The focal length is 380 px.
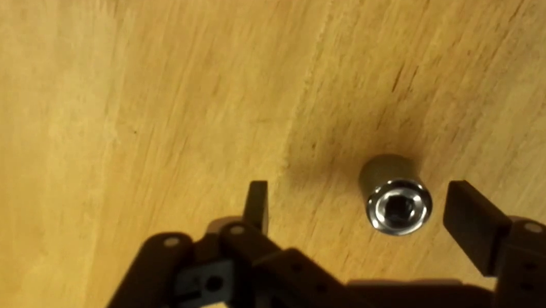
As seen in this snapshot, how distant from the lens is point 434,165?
0.167 metres

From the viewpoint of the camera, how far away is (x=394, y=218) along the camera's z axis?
152 millimetres

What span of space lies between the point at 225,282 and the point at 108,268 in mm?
123

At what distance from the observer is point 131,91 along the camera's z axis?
6.81 inches

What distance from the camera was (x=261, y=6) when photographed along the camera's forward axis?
15.4cm

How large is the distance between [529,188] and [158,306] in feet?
0.538

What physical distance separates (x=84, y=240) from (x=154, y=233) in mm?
39

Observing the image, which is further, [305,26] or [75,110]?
[75,110]

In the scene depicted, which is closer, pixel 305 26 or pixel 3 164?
pixel 305 26

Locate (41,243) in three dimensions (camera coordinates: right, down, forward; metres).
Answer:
(-0.123, 0.048, 0.209)

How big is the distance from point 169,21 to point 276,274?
4.65 inches

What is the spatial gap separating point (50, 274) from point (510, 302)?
8.85 inches

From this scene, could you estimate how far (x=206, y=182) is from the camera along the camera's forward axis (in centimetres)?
18.4

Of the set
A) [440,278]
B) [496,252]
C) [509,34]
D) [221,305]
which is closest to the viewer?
[496,252]

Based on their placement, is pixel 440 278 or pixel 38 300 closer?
pixel 440 278

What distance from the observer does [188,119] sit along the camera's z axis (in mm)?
174

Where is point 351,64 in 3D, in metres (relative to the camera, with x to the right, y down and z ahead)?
(0.033, -0.037, 0.157)

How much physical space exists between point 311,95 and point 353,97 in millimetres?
18

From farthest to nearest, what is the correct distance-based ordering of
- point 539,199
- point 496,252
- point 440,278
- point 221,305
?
point 221,305 > point 440,278 > point 539,199 > point 496,252

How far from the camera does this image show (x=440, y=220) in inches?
6.95

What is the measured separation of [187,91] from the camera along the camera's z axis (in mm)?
170

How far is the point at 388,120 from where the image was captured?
0.163 meters

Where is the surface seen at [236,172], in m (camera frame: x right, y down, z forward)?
(-0.017, 0.009, 0.181)
